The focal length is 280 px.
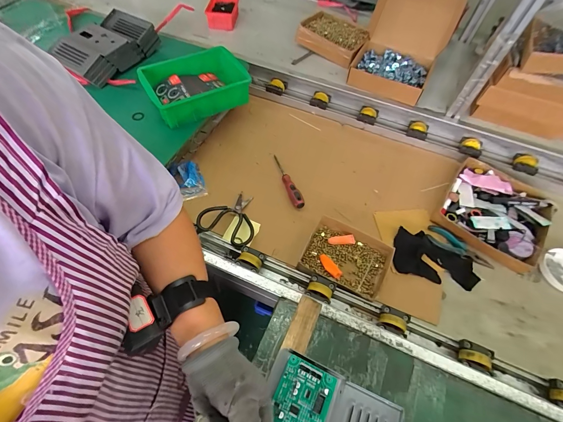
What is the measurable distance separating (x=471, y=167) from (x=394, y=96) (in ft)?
0.953

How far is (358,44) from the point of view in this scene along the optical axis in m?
0.889

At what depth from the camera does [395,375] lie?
0.444m

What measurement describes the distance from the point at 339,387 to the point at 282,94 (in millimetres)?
775

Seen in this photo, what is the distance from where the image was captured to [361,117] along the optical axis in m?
0.833

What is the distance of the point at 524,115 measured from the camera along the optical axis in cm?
74.3

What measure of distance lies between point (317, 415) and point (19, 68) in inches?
16.44

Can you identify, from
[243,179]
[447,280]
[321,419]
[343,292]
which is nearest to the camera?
[321,419]

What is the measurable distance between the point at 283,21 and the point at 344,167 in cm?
56.5

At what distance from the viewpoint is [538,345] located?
0.558 meters

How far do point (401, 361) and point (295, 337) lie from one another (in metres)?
0.177

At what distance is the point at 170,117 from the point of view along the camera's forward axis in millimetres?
672

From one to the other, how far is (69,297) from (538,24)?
3.294ft

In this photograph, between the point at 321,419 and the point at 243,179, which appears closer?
the point at 321,419

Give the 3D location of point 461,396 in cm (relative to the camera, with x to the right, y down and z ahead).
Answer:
(28.0, 28.8, 43.7)

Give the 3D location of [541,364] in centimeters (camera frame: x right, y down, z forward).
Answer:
(49.8, 29.5, 54.0)

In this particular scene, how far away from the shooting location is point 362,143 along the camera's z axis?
32.29 inches

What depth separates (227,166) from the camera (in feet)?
2.522

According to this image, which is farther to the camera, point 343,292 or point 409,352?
point 343,292

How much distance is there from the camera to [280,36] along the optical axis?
3.275 ft

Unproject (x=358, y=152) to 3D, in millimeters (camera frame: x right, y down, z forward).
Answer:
(217, -165, 793)

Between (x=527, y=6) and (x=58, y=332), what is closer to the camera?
(x=58, y=332)

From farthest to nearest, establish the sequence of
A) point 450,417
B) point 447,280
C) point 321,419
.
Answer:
point 447,280, point 450,417, point 321,419
